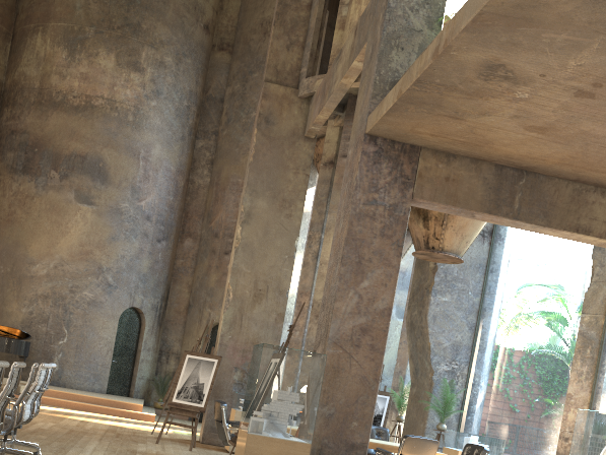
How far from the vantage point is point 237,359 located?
15687 mm

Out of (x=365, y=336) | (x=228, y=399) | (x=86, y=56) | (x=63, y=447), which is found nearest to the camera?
(x=365, y=336)

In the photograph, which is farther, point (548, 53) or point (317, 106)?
point (317, 106)

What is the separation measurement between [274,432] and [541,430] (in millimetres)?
10536

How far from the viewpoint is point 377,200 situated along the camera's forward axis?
30.5ft

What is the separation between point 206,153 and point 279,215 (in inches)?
354

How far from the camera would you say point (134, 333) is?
896 inches

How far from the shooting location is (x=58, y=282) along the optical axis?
71.0 ft

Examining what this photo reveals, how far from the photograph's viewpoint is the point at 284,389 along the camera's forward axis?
5416cm

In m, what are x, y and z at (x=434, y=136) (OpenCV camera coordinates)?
(1.29, -0.86, 9.06)

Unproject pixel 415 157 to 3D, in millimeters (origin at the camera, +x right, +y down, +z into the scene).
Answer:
(1147, -685, 9422)

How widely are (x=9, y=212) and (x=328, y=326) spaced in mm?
15211

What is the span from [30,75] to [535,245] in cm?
1279

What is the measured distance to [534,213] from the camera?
9550mm

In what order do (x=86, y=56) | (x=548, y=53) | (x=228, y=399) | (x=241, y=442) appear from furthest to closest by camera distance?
(x=86, y=56)
(x=228, y=399)
(x=241, y=442)
(x=548, y=53)

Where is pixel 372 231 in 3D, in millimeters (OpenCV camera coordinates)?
(700, 44, 9231)

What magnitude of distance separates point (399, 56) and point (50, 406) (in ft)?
39.6

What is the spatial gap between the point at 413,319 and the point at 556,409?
65.0 ft

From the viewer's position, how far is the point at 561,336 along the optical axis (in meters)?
33.5

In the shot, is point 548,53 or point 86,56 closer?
point 548,53

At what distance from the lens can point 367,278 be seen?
915 cm

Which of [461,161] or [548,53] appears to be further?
[461,161]

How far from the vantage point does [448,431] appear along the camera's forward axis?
162 ft
